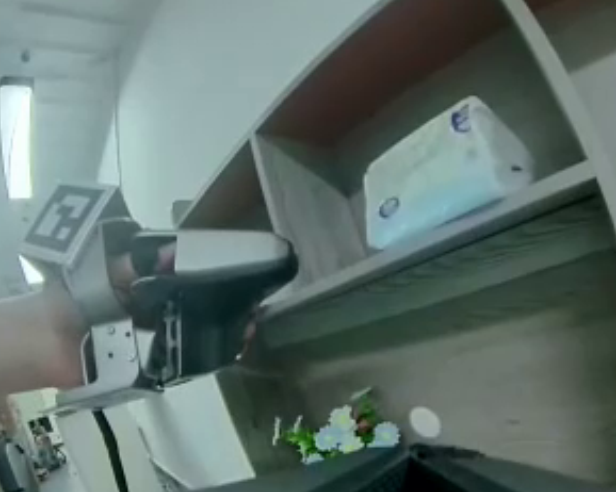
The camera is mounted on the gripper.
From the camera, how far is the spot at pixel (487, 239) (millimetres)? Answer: Depth: 301 mm.
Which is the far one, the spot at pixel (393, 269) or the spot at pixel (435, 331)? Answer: It would be the spot at pixel (435, 331).
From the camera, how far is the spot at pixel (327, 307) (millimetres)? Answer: The spot at pixel (327, 307) sits about 508 mm away.
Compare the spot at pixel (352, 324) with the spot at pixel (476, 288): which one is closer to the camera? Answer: Closer: the spot at pixel (476, 288)
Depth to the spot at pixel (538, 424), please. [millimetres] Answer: Close to 271 mm.
